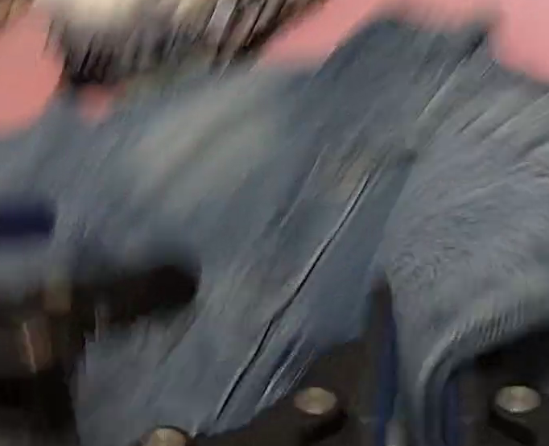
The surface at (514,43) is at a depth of 368 mm.
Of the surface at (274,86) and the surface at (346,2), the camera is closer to the surface at (274,86).
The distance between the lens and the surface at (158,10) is 437 mm.
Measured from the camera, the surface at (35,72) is 711 mm away.
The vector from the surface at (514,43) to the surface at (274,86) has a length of 215 mm.
